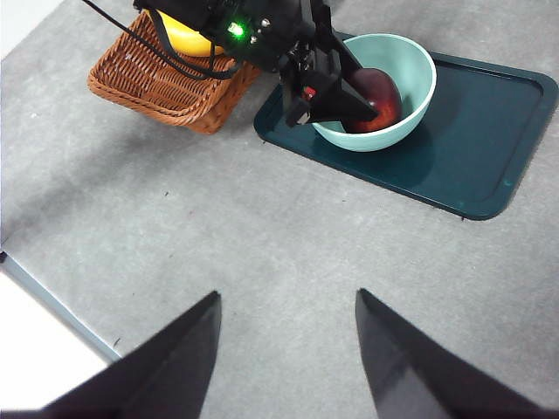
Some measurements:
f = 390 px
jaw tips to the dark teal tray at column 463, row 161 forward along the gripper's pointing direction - 239 mm.
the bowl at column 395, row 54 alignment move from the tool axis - Right: 103 mm and up: 73 mm.
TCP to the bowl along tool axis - 298 mm.
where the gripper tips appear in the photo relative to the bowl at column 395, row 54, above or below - Below.
